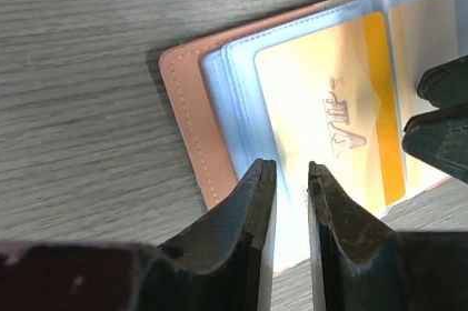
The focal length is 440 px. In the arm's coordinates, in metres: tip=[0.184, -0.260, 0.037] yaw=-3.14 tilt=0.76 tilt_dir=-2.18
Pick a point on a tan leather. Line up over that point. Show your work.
Tan leather: at (181, 71)
Going straight down, the gripper lands at: (269, 157)
Gap right in the image: about -0.030 m
Gap up in the image: about 0.034 m
Image right, in the arm's axes = (cos(yaw), sin(yaw)) = (cos(-3.14), sin(-3.14)) = (-1.000, -0.002)
Image up, in the arm's axes = (-sin(yaw), cos(yaw)) = (0.002, -1.000)
Move = gap right * image right + gap up * image up = -0.030 * (-1.000, -0.002) + 0.034 * (0.002, -1.000) = (0.030, -0.034) m
Goal = tip + move = (0.184, -0.260) + (0.030, -0.034) = (0.214, -0.294) m
Length of the move = sqrt(0.030^2 + (-0.034)^2) = 0.045 m
Lined up to begin with (within 0.02 m)? 0.045 >= 0.02, so no
